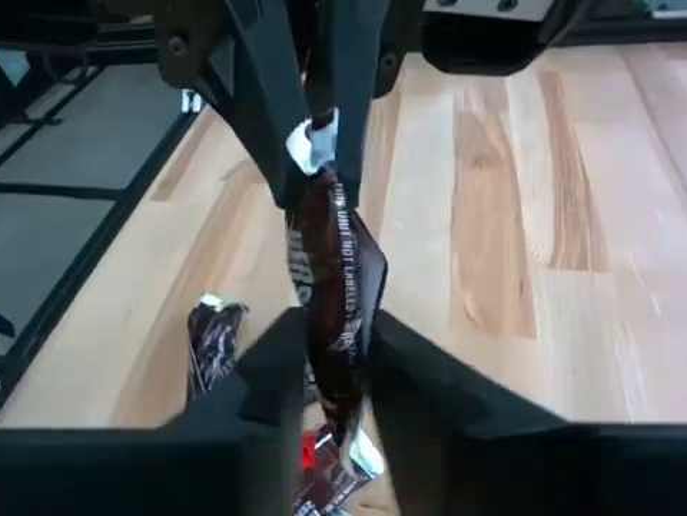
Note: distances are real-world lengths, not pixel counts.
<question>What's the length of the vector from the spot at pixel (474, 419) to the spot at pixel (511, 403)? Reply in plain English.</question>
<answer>That's roughly 0.008 m.</answer>
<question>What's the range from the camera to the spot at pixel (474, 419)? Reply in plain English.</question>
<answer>I'd say 0.063 m.</answer>
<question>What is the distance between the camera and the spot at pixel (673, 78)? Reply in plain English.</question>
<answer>The camera is 0.397 m from the spot at pixel (673, 78).</answer>
